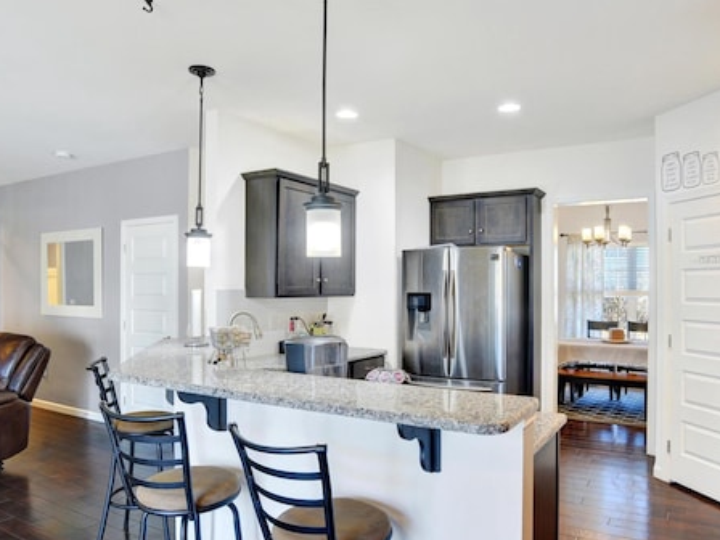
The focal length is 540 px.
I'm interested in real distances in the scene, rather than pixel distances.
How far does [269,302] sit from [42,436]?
2759 millimetres

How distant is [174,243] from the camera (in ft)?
17.7

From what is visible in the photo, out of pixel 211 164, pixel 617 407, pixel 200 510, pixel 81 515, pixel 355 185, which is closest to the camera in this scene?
pixel 200 510

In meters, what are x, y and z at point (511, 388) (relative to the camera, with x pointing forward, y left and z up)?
(4.66, -1.34, -1.04)

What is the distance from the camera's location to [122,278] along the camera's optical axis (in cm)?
579

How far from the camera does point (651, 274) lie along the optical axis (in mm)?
4330

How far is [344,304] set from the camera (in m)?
5.22

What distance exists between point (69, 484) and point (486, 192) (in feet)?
14.2

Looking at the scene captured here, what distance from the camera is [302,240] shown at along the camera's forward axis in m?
4.49

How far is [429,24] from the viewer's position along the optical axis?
2.83m

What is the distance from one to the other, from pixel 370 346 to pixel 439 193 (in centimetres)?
186

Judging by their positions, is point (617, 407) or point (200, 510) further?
point (617, 407)

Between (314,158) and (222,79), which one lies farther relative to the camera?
(314,158)

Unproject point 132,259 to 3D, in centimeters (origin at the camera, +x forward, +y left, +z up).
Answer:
(576, 233, 10)

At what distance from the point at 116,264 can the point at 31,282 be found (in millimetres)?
1672

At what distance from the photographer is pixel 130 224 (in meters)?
5.77

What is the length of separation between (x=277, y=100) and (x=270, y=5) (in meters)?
1.33

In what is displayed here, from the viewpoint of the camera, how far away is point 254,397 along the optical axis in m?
1.89

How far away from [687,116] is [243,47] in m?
3.15

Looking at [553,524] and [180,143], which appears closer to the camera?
[553,524]

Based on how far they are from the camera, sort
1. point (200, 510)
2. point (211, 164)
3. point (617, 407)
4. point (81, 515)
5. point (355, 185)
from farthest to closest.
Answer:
point (617, 407), point (355, 185), point (211, 164), point (81, 515), point (200, 510)

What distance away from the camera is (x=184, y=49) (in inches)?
125

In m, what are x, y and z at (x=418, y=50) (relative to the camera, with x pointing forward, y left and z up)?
(3.14, -0.34, 1.27)
